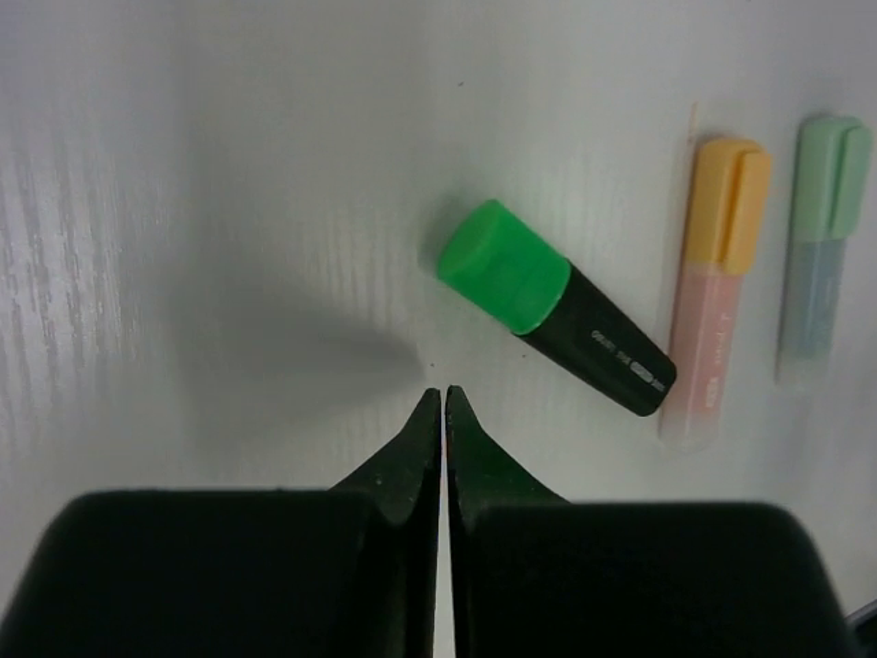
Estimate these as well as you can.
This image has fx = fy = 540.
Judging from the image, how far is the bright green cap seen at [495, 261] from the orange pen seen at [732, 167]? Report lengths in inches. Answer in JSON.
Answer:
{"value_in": 3.8}
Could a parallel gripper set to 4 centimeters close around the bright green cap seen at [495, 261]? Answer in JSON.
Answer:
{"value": true}
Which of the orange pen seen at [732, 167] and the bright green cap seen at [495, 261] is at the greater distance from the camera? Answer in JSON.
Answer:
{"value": "orange pen"}
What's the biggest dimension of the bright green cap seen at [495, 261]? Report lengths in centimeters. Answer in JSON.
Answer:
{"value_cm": 3.5}
